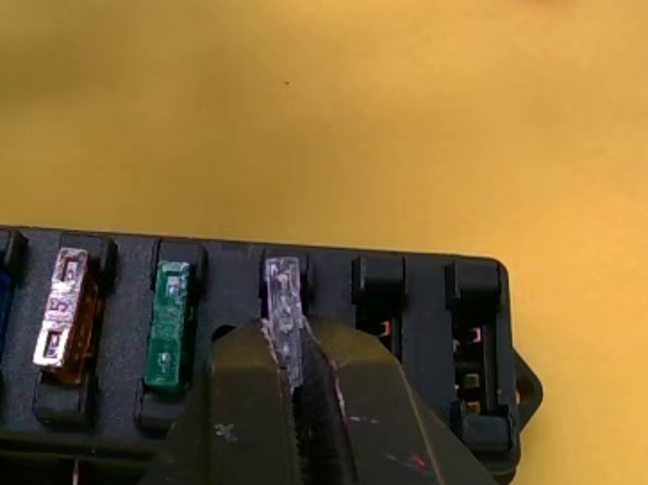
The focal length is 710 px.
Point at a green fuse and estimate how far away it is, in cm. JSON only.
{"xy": [170, 353], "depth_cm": 11.3}
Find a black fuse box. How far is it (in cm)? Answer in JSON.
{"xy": [34, 437], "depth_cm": 11.3}
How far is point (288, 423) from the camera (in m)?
0.071
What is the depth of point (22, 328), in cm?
12.0
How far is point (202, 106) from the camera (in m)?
0.160
